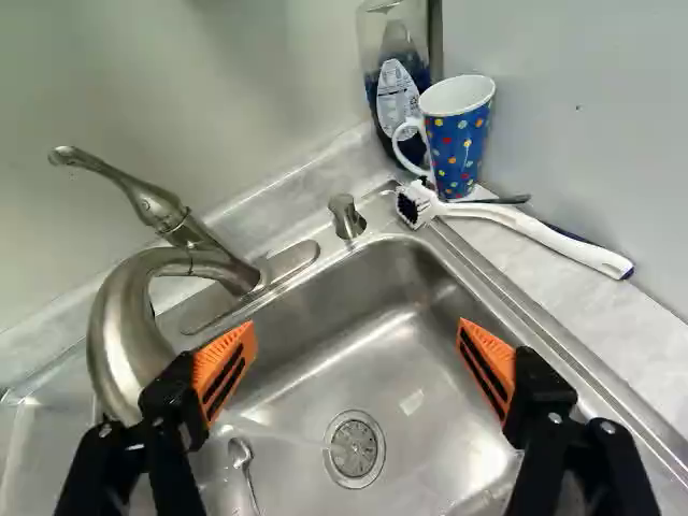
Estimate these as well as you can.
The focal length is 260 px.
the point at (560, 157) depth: 11.0 inches
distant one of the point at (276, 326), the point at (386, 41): the point at (276, 326)
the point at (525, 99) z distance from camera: 11.1 inches
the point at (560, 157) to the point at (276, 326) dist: 17.7 inches
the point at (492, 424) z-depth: 15.8 inches
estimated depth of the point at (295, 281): 16.1 inches
